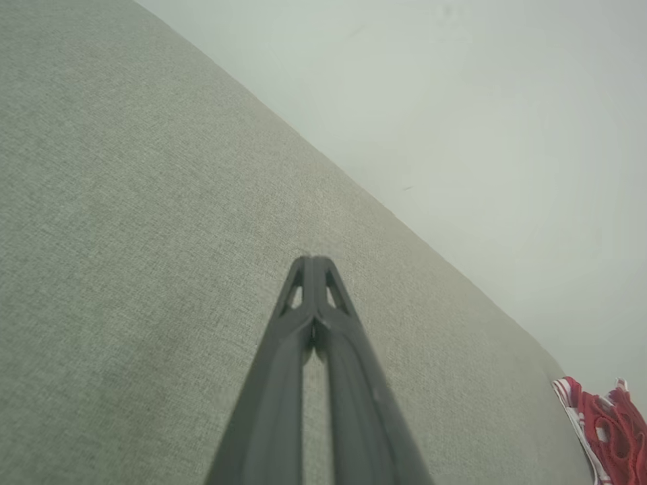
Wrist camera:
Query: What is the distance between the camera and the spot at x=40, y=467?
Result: 10.4 centimeters
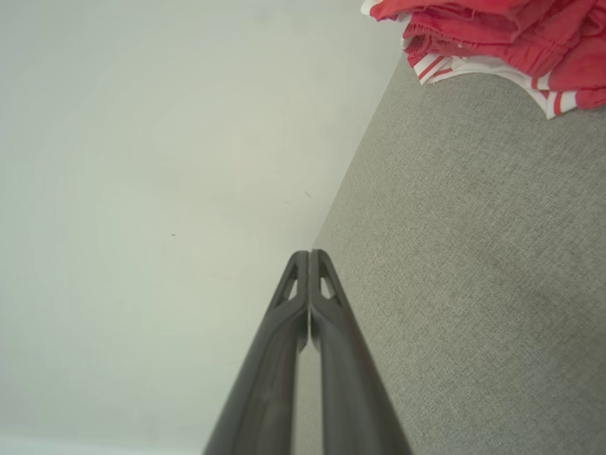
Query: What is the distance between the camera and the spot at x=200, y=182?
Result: 62.8 centimeters
